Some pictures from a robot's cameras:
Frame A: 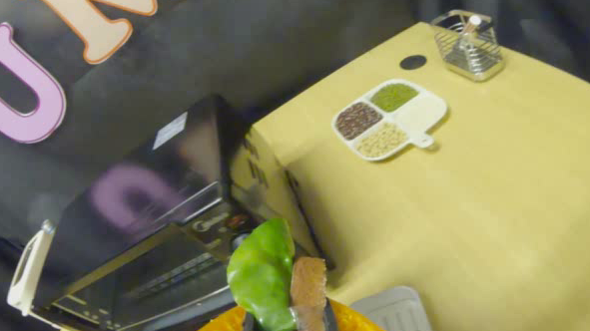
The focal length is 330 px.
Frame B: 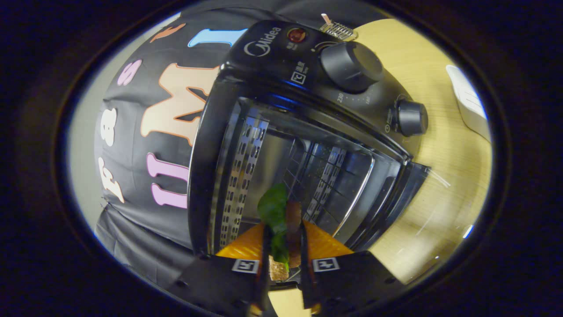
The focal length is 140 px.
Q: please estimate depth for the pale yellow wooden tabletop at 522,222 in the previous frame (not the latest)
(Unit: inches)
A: 11.1
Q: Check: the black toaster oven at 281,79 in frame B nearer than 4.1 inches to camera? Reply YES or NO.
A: YES.
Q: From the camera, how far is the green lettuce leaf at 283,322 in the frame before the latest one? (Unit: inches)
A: 4.4
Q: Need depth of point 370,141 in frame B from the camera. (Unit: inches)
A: 3.8
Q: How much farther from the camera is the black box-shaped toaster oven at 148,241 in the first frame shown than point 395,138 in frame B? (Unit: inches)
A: 6.1
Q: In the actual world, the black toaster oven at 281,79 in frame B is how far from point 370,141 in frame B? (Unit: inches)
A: 3.2
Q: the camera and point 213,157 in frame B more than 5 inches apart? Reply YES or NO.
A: NO.
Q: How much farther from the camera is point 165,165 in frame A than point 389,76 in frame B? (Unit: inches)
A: 10.0
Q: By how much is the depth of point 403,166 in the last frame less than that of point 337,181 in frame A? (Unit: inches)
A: 13.6
